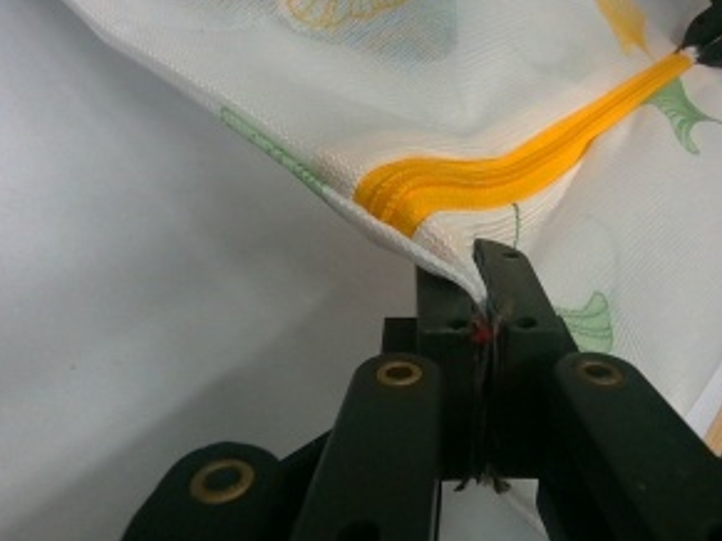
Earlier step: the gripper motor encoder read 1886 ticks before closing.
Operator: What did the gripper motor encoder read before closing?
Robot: It read 1886 ticks.
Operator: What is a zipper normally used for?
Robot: It is used to open and close things such as bags, pouches and clothes.
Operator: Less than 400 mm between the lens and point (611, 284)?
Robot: Yes.
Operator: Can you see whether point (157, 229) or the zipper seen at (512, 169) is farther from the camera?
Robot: The zipper seen at (512, 169).
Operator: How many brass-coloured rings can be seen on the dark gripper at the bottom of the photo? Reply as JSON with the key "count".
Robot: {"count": 3}
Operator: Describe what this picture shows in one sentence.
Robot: A dark gripper is pinching the edge of a white patterned fabric item that has a yellow-orange zipper, with a plain pale surface to the left.
